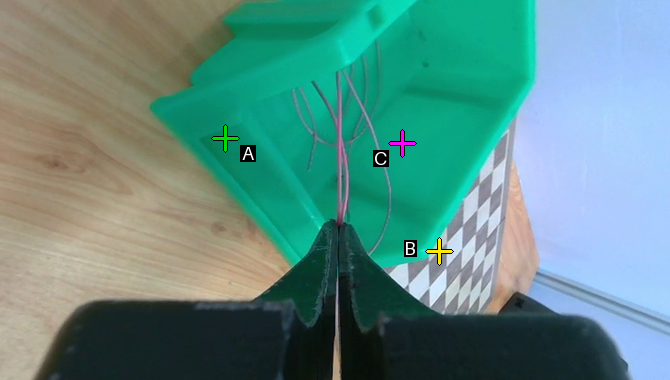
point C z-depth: 229 mm
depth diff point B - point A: 205 mm
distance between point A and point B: 253 mm
